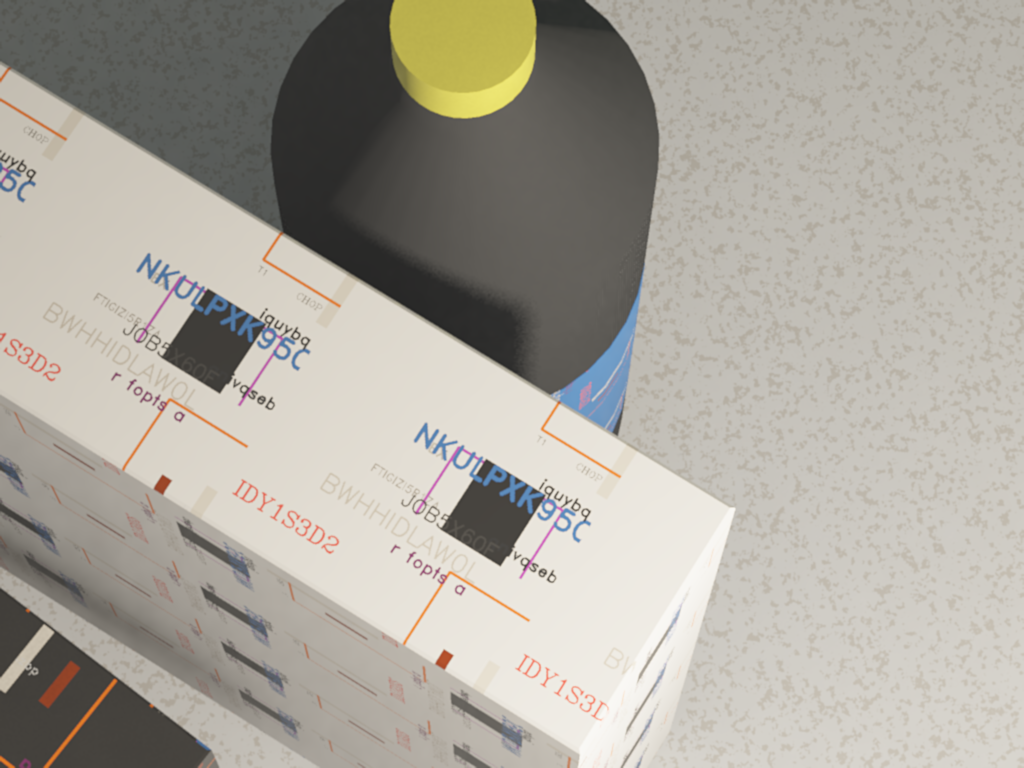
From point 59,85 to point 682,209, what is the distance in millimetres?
185

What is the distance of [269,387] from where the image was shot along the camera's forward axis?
776 mm

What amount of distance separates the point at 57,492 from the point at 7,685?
5.29 inches

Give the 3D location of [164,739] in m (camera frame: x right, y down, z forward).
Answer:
(-0.090, 0.092, 0.974)

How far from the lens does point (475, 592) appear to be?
2.511ft

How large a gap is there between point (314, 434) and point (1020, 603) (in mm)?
343

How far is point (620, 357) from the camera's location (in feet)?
3.107

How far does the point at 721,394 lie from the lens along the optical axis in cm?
107.3

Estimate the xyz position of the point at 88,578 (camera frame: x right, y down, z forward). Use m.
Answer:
(-0.109, 0.050, 0.965)

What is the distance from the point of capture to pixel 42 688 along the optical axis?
97.7cm

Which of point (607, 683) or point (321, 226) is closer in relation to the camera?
point (607, 683)

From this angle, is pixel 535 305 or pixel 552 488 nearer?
pixel 552 488

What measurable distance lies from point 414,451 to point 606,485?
40mm

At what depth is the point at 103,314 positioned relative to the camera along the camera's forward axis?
2.557ft

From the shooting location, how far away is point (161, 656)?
1026mm

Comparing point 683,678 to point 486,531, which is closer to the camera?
point 486,531

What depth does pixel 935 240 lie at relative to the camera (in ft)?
3.559

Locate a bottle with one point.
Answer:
(481,177)
